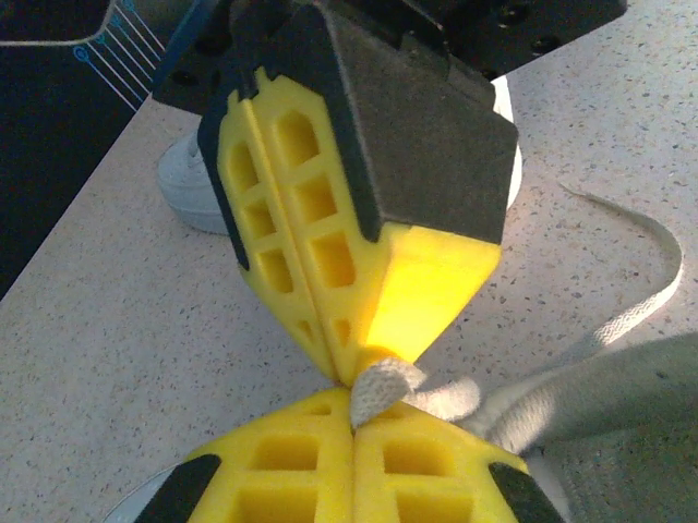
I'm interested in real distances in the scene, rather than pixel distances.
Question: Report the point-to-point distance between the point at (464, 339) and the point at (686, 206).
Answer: The distance is about 12.7cm.

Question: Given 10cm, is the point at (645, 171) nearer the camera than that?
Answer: no

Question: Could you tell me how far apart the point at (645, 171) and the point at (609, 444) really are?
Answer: They're about 15.1cm apart.

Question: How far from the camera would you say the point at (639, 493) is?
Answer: 14.5cm.

